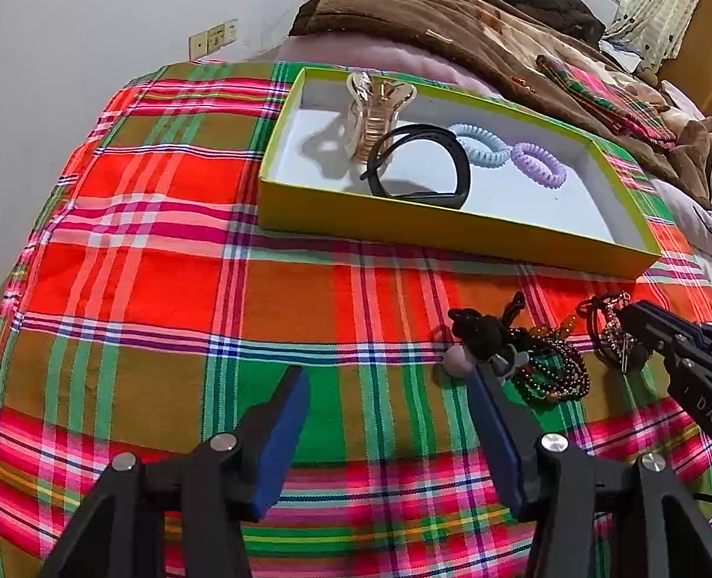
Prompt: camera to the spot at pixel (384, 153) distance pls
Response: 19.1 cm

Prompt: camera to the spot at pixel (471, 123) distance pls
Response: 27.5 cm

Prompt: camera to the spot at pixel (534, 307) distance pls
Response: 18.6 cm

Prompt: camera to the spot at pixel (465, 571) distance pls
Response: 10.5 cm

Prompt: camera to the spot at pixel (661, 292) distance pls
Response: 21.5 cm

